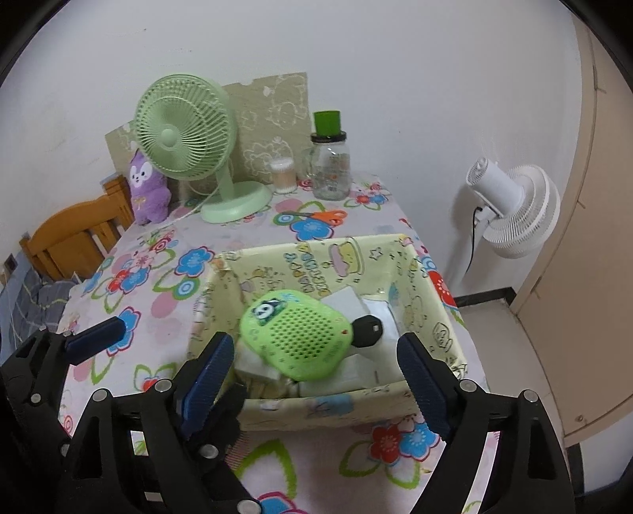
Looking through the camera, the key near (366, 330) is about 19 cm away.
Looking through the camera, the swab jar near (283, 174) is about 52 cm away.
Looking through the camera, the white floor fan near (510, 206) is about 46 cm away.
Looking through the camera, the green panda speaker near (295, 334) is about 19 cm away.
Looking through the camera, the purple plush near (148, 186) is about 48 cm away.
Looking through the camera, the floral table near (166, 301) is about 33 cm away.
